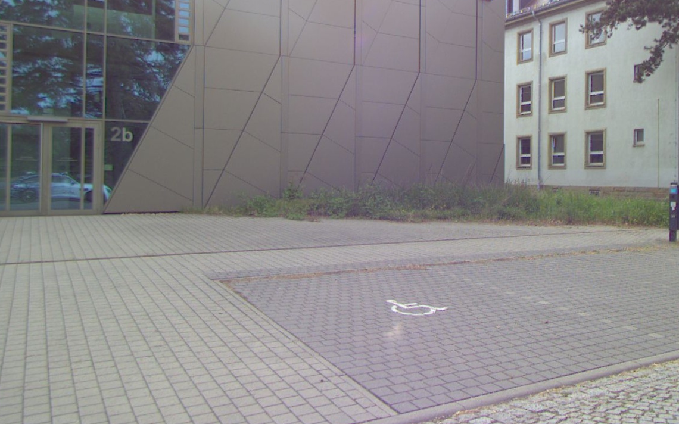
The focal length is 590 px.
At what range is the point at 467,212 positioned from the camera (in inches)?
690

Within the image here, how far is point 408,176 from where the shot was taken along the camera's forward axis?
71.1 ft

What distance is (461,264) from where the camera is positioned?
9709mm

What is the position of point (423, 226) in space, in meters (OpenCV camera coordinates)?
(2.12, 0.35, 14.74)

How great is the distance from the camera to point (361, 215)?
16847 mm

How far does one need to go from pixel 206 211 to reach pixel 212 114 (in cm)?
310

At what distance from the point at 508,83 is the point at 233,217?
1145 inches

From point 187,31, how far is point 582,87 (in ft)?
82.1

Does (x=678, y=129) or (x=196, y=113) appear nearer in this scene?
(x=196, y=113)

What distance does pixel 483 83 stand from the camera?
23.0m

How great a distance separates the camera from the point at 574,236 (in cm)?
1348

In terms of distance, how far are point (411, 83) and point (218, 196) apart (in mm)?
8143

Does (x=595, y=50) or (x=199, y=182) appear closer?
(x=199, y=182)

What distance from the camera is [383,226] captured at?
14496 millimetres

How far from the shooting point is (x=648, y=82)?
29.9m

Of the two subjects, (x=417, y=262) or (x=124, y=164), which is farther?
(x=124, y=164)

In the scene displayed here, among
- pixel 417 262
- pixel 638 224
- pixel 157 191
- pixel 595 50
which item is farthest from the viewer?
pixel 595 50

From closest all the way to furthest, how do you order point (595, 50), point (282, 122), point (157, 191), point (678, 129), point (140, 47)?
point (157, 191) → point (282, 122) → point (678, 129) → point (595, 50) → point (140, 47)

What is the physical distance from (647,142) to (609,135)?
8.07 ft

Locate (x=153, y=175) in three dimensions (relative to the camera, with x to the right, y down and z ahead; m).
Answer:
(-5.41, -1.06, 17.69)

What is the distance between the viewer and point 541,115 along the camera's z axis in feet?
121

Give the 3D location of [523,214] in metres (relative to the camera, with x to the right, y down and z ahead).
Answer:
(5.62, 0.07, 17.59)

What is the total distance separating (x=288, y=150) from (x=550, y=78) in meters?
24.2
